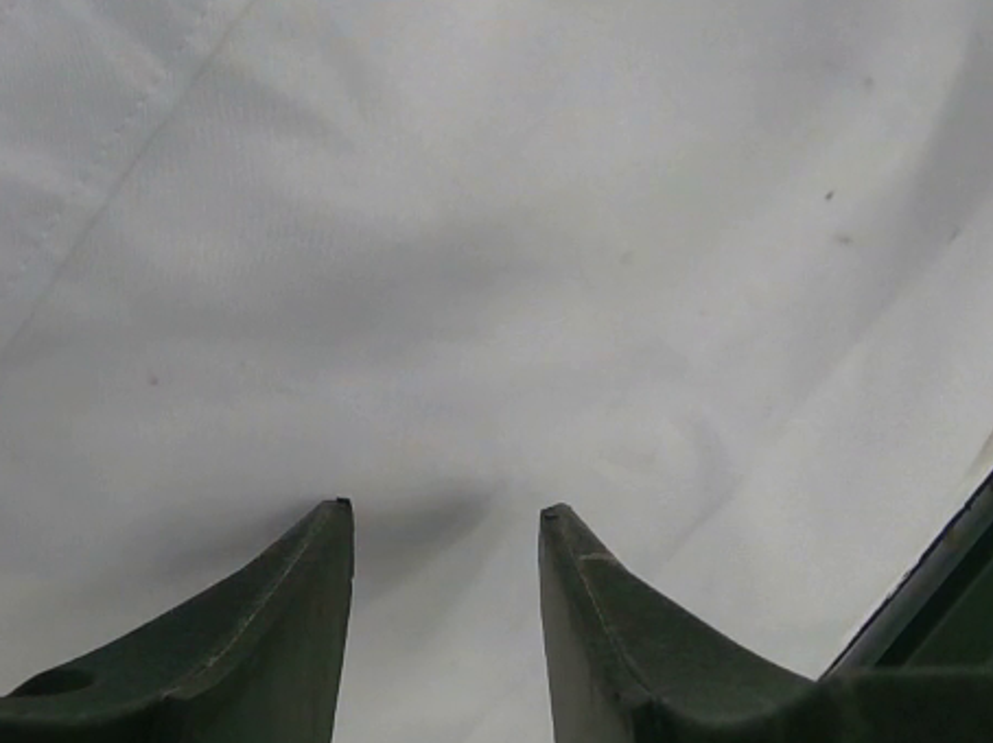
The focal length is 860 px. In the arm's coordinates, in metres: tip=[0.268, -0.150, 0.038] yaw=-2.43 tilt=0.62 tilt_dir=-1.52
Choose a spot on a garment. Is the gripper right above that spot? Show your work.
Garment: at (215, 206)
Where the gripper would land: (413, 483)
Gap right in the image ≈ -0.029 m
Gap up in the image ≈ 0.053 m
Image right, in the arm's axes = (cos(yaw), sin(yaw)) = (cos(-2.43), sin(-2.43)) = (-0.757, -0.653)
Image up, in the arm's axes = (-sin(yaw), cos(yaw)) = (0.653, -0.757)
Move = gap right · image right + gap up · image up = -0.029 · (-0.757, -0.653) + 0.053 · (0.653, -0.757) = (0.057, -0.021) m
Target = tip + move = (0.268, -0.150) + (0.057, -0.021) = (0.325, -0.171) m
Distance to move = √(0.057² + (-0.021)²) = 0.061 m
Lined up (within 0.02 m)? 0.061 ≥ 0.02, so no
